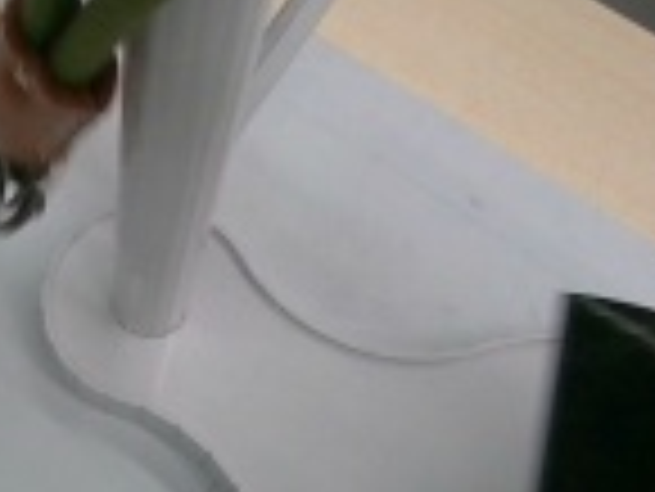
### Is the white stand located at <187, 69> more in the foreground than point <219, 390>?
Yes

### Is point <566, 431> nearer to the point the photo was taken from than point <512, 214>?
Yes

### From the camera, how far is the keychain located at <38, 51>?
~129 millimetres

### So how far is point <160, 110> from point <219, 390>?
~113 millimetres

### So which is further, point <557, 223> or point <88, 227>?
Point <557, 223>

### Compute the depth of point <228, 2> in camera coordinates.
~131 millimetres

### From the camera, how far is point <160, 110>?
~157 millimetres

### Let me check the distance from point <512, 214> to the keychain located at <38, 51>.
~201 millimetres

